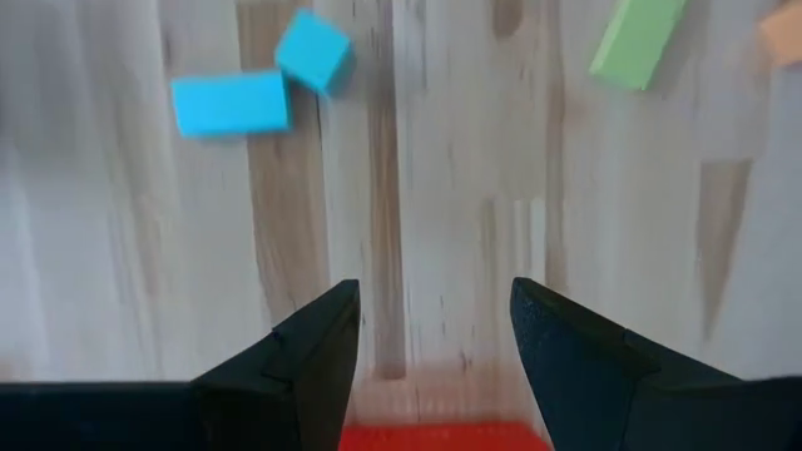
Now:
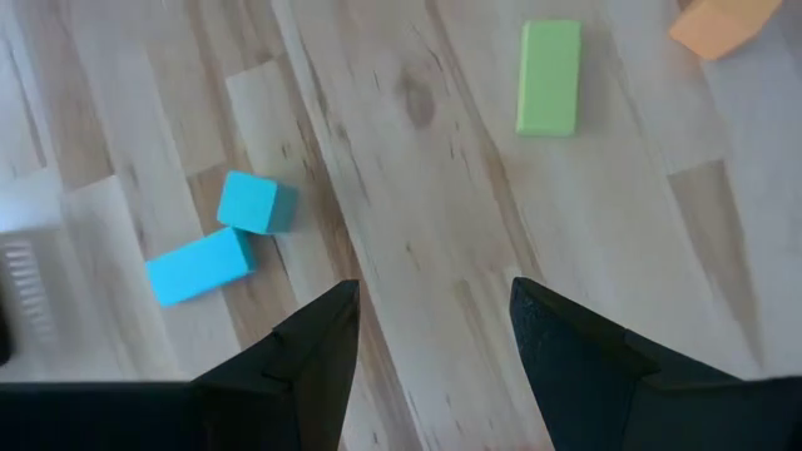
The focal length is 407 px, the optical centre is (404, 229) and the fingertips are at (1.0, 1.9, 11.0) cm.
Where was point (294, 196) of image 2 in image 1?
[354, 63]
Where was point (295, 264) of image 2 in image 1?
[332, 134]
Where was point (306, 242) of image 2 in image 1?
[349, 114]
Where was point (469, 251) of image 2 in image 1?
[505, 173]
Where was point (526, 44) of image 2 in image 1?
out of view
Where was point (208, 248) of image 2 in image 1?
[248, 87]
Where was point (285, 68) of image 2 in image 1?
out of view
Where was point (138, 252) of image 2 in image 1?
[160, 61]
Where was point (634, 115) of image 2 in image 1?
[697, 93]
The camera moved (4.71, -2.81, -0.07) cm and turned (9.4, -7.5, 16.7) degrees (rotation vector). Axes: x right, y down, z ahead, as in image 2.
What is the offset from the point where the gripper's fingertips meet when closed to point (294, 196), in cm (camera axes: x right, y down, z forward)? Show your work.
Match in image 1: (354, 63)
Lens distortion: small
Corrected for the turn = (354, 63) rotated by (-9.4, 7.5, -16.7) degrees = (375, 150)
Shift in x = 375 - 294 = 81 px
Pixels from centre = 375 - 404 = -29 px
Depth = (focal length × move right - pixels from centre × move ahead) / shift = (407 × 4.71 - (-29) × (-0.07)) / 81 = (1916.97 - 2.03) / 81 = 1914.94 / 81 = 23.6 cm
Right of the camera = (x - centre x) × depth / focal length = (294 - 404) × 23.6 / 407 = -6.4 cm
Down from the camera = (y - centre y) × depth / focal length = (196 - 229) × 23.6 / 407 = -1.9 cm
Offset = (right, down, depth) - fingertips = (-6.4, -1.9, 23.6) - (1.0, 1.9, 11.0) = (-7.4, -3.8, 12.6) cm
Between the fingers? no
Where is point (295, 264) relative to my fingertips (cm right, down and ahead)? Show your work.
Match in image 1: (332, 134)
Lens distortion: small
Corrected for the turn = (332, 134) rotated by (-9.4, 7.5, -16.7) degrees = (373, 219)
Shift in x = 373 - 295 = 78 px
Pixels from centre = 373 - 404 = -31 px
Depth = (focal length × move right - pixels from centre × move ahead) / shift = (407 × 4.71 - (-31) × (-0.07)) / 78 = (1916.97 - 2.17) / 78 = 1914.8 / 78 = 24.5 cm
Right of the camera = (x - centre x) × depth / focal length = (295 - 404) × 24.5 / 407 = -6.6 cm
Down from the camera = (y - centre y) × depth / focal length = (264 - 229) × 24.5 / 407 = 2.1 cm
Offset = (right, down, depth) - fingertips = (-6.6, 2.1, 24.5) - (1.0, 1.9, 11.0) = (-7.6, 0.2, 13.5) cm
Between the fingers? no
